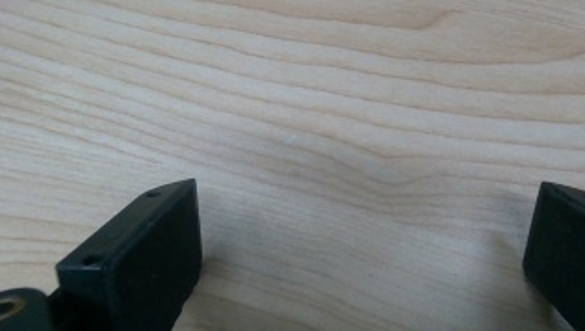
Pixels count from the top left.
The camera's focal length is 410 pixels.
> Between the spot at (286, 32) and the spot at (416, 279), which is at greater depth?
the spot at (286, 32)
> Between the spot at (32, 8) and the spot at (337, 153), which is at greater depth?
the spot at (32, 8)
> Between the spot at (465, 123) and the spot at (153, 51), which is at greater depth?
the spot at (153, 51)
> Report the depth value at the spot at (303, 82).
approximately 13 centimeters
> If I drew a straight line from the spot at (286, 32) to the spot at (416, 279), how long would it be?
approximately 9 centimeters
